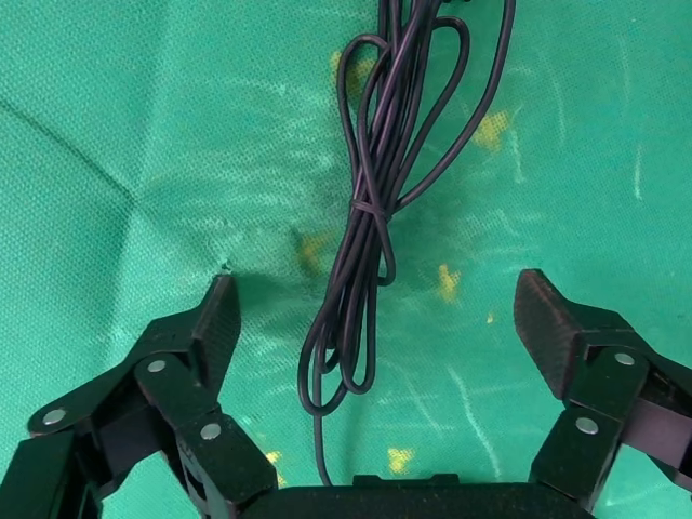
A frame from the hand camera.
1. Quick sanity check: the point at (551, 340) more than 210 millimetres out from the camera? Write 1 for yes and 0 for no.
0
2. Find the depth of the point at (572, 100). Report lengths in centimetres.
17.7
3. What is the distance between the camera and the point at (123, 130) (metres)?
0.146
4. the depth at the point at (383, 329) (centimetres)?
18.4
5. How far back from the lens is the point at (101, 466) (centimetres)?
9.5
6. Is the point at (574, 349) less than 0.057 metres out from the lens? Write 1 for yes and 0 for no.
0
